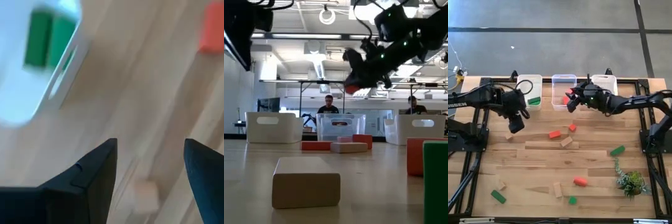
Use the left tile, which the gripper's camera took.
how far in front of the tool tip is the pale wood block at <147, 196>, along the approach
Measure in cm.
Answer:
I'd say 12 cm.
